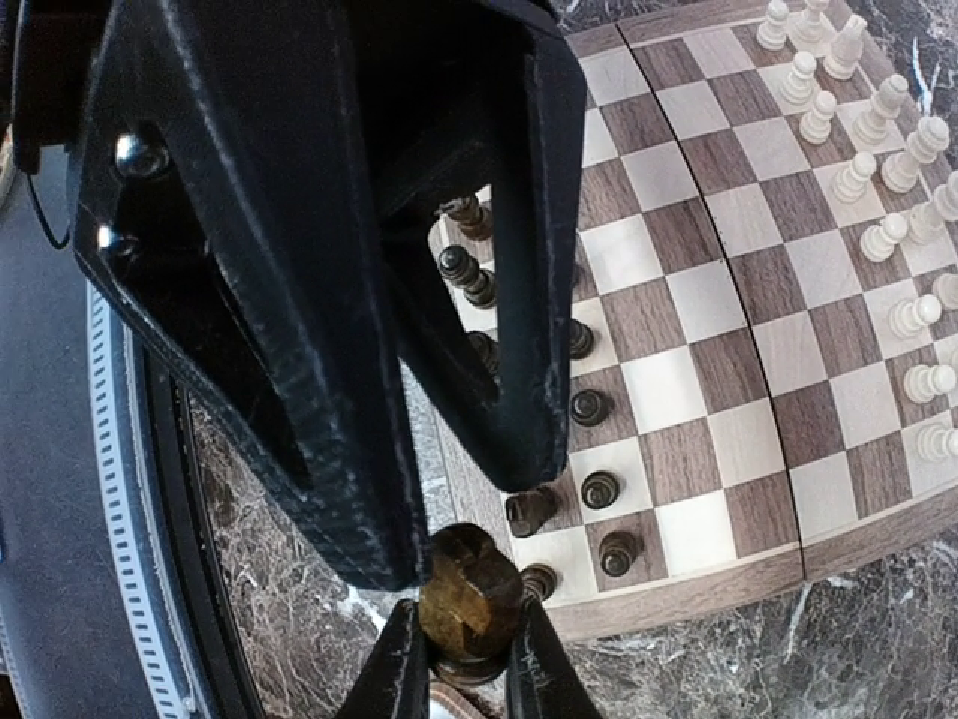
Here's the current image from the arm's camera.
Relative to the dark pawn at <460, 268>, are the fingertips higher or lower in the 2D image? Lower.
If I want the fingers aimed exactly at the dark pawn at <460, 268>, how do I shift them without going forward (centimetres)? Left by 0.3 cm, up by 3.7 cm.
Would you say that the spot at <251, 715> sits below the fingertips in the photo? Yes.
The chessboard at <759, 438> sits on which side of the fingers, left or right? Right.
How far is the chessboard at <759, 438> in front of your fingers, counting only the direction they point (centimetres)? 9.0 cm.
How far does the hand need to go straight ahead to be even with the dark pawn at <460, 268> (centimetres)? 12.3 cm.
